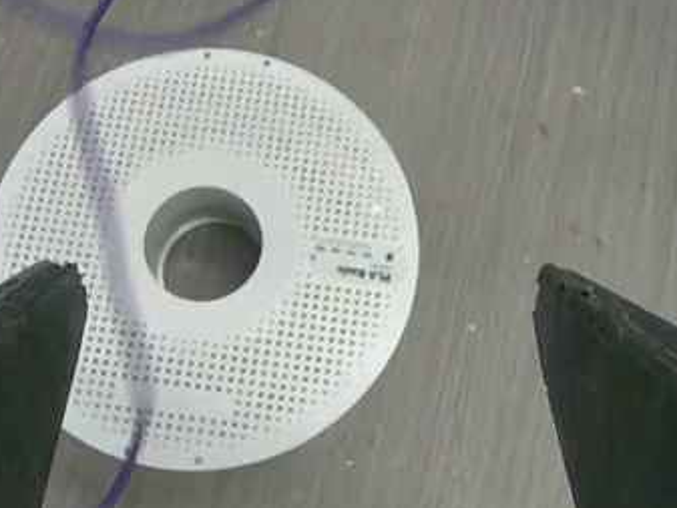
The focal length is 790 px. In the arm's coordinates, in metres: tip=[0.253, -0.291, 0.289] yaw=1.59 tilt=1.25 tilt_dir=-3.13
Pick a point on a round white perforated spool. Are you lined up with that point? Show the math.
Round white perforated spool: at (213, 133)
Spot straight below the gripper: (309, 402)
Gap right in the image ≈ -0.046 m
Gap up in the image ≈ 0.125 m
Image right, in the arm's axes = (cos(yaw), sin(yaw)) = (cos(1.59), sin(1.59)) = (-0.019, 1.000)
Image up, in the arm's axes = (-sin(yaw), cos(yaw)) = (-1.000, -0.019)
Move = gap right × image right + gap up × image up = -0.046 × (-0.019, 1.000) + 0.125 × (-1.000, -0.019) = (-0.124, -0.048) m
Target = tip + move = (0.253, -0.291) + (-0.124, -0.048) = (0.129, -0.339) m
Distance to move = √((-0.124)² + (-0.048)²) = 0.133 m
Lined up (within 0.02 m)? 0.133 ≥ 0.02, so no
